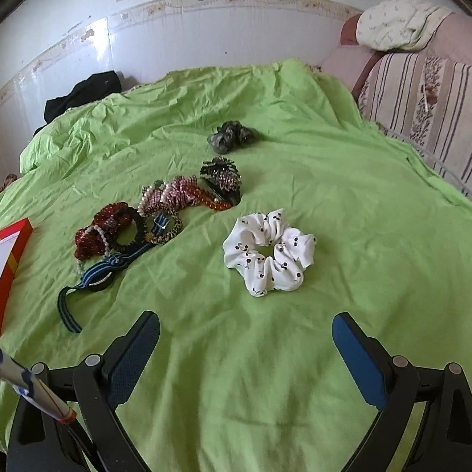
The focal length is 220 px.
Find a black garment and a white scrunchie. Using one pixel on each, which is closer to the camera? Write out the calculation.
Black garment: at (99, 85), depth ≈ 49.5 cm
White scrunchie: at (283, 272), depth ≈ 18.8 cm
Depths: 18.8 < 49.5
Answer: white scrunchie
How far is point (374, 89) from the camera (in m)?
0.43
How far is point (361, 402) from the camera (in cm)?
12.2
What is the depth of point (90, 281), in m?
0.20
